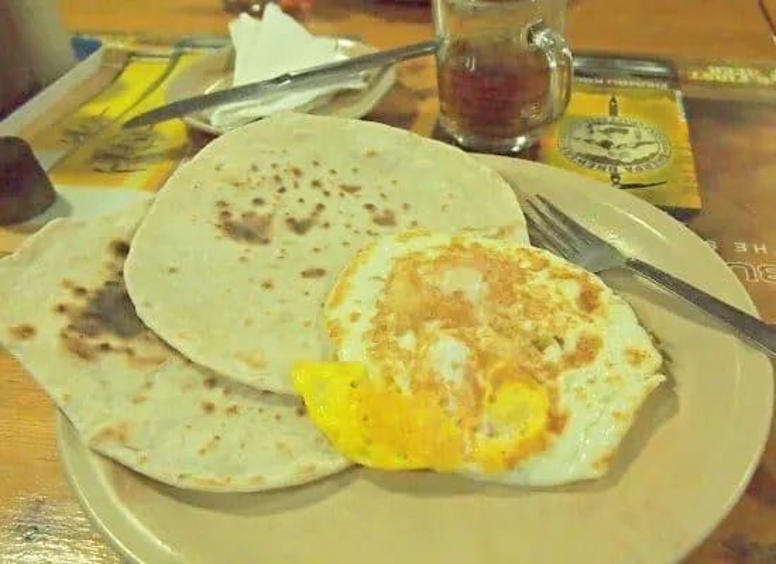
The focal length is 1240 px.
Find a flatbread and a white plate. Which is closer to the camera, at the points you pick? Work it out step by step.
Flatbread: at (291, 234), depth ~ 54.6 cm
White plate: at (223, 72), depth ~ 70.9 cm
Depths: 54.6 < 70.9
Answer: flatbread
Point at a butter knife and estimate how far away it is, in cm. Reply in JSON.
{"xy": [284, 83], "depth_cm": 66.3}
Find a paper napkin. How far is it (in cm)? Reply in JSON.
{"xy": [274, 61], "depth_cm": 69.8}
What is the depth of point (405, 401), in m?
0.476
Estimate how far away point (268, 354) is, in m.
0.496
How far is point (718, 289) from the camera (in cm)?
51.8
